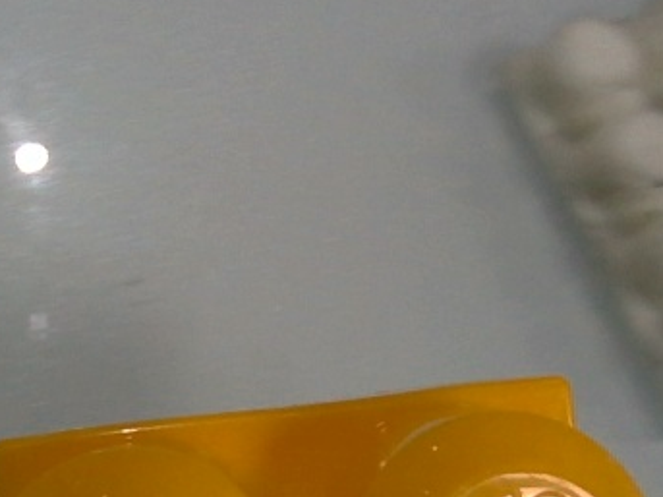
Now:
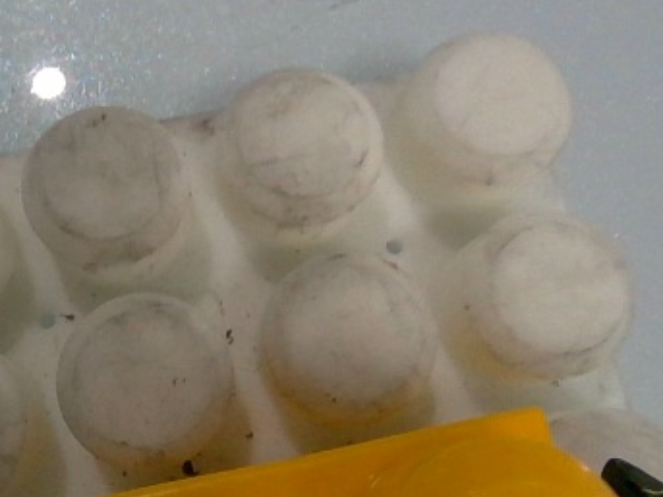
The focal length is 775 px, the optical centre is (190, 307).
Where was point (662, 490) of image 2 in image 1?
on the gripper
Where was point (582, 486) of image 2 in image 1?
moved
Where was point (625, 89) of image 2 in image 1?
out of view
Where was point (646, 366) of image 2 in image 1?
out of view
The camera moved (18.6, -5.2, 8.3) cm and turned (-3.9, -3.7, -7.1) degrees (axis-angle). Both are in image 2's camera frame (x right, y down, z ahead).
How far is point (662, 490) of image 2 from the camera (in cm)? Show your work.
Match in image 1: it moves with the camera, so can't triangulate
Depth by eye ~ 9.1 cm
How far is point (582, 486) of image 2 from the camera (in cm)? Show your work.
Match in image 1: it moved, so can't triangulate
Depth by eye ~ 7.5 cm
